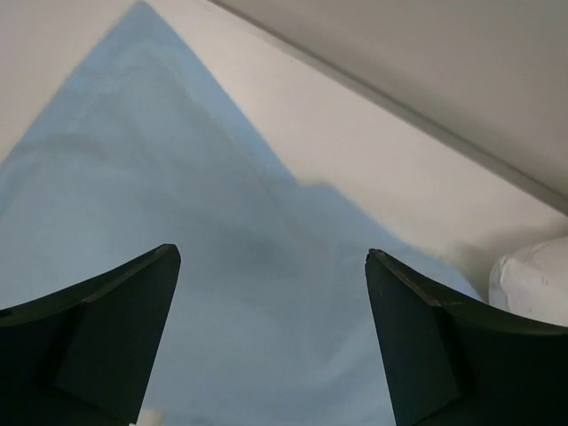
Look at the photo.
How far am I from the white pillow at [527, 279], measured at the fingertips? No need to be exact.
about 35cm

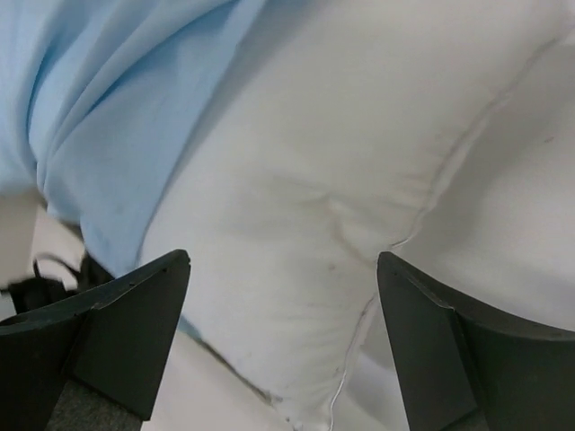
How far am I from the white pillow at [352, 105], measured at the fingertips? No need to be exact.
about 10cm

